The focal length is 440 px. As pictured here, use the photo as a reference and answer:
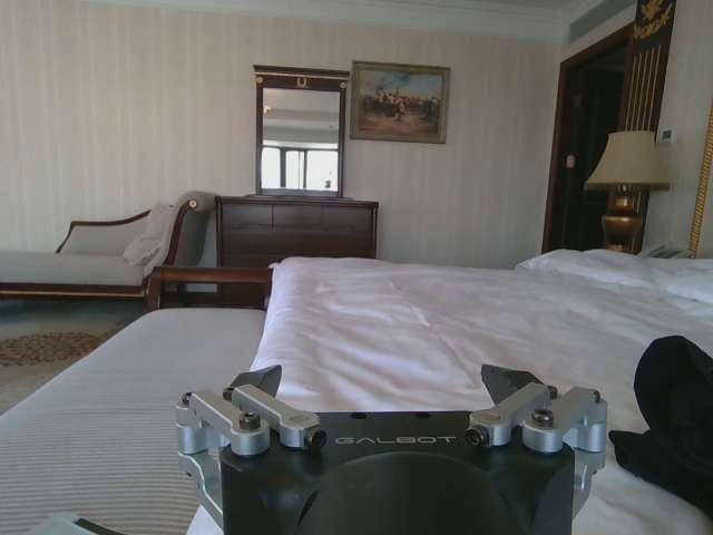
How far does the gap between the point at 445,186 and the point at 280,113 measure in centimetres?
148.3

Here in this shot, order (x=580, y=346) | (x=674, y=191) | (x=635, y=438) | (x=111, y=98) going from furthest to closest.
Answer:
1. (x=111, y=98)
2. (x=674, y=191)
3. (x=580, y=346)
4. (x=635, y=438)

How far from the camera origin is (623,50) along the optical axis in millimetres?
3167

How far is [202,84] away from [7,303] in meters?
2.217

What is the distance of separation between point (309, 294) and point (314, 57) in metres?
2.946

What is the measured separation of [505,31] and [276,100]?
6.469 ft

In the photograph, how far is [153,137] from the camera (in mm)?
3427

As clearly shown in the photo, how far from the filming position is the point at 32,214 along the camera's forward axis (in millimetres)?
3408

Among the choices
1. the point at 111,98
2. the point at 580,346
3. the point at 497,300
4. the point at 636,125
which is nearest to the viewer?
the point at 580,346

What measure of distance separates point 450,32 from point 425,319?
344.6 centimetres

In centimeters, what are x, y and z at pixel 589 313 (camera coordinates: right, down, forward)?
(51.1, 8.9, 97.1)

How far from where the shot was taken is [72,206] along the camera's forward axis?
343.3cm

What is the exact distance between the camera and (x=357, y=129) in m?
3.580

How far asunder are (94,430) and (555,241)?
148.49 inches

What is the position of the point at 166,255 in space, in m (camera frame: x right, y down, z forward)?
(-1.251, -0.115, 2.836)

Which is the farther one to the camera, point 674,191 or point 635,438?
point 674,191

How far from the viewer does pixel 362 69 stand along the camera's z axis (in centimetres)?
351.4

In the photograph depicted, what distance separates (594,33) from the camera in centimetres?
323.8

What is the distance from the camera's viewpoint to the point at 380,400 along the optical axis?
20.20 inches

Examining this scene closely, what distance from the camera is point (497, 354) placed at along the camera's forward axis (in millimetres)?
674

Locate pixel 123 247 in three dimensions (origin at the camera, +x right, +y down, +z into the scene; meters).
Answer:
(-1.792, -0.194, 3.307)

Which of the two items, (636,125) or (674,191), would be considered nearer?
(674,191)

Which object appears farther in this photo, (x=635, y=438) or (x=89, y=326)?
(x=89, y=326)
